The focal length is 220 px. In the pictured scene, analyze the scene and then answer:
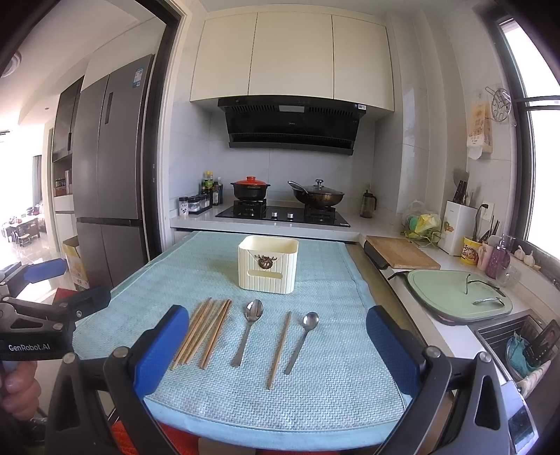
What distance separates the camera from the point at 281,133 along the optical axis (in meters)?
1.297

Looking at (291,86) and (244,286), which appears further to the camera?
(291,86)

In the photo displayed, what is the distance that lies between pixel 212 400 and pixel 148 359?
27.7cm

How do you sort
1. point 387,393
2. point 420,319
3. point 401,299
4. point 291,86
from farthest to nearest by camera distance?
point 291,86 → point 401,299 → point 420,319 → point 387,393

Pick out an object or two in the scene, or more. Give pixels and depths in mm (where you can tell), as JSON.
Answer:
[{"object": "hood", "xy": [292, 124], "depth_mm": 1237}, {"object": "hob", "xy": [283, 213]}]

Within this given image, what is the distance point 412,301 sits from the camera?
1.484 feet

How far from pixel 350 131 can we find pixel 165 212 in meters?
1.226

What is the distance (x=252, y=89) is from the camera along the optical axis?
1.000 metres

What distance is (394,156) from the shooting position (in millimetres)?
1030

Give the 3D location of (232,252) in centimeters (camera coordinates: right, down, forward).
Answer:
(-17.4, 4.0, 84.1)

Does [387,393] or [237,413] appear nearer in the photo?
[237,413]

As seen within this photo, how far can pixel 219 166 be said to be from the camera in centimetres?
151.5

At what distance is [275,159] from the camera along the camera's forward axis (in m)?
1.475

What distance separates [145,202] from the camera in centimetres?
99.5

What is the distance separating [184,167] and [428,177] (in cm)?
141.8

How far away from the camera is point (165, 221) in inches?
41.11

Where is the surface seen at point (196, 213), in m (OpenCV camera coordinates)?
(-0.469, -0.168, 1.196)

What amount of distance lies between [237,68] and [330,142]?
78.4 cm
